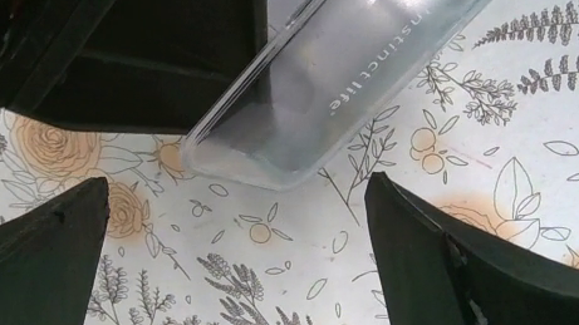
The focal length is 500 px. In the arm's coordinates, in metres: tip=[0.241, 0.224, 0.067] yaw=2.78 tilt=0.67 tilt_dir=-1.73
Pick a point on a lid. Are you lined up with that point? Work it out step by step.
Lid: at (270, 112)
Where the gripper would land, going straight down: (260, 143)
Offset right in the image ≈ 0.009 m
Offset up in the image ≈ 0.022 m
Image right, in the arm's axes = (cos(yaw), sin(yaw)) = (cos(2.78), sin(2.78)) = (-0.935, 0.354)
Image up, in the arm's axes = (-sin(yaw), cos(yaw)) = (-0.354, -0.935)
Move = offset right * image right + offset up * image up = 0.009 * (-0.935, 0.354) + 0.022 * (-0.354, -0.935) = (-0.016, -0.017) m
Target = tip + move = (0.241, 0.224) + (-0.016, -0.017) = (0.225, 0.207) m
Distance to move = sqrt((-0.016)^2 + (-0.017)^2) = 0.023 m
Lined up (within 0.02 m)? 0.023 >= 0.02, so no
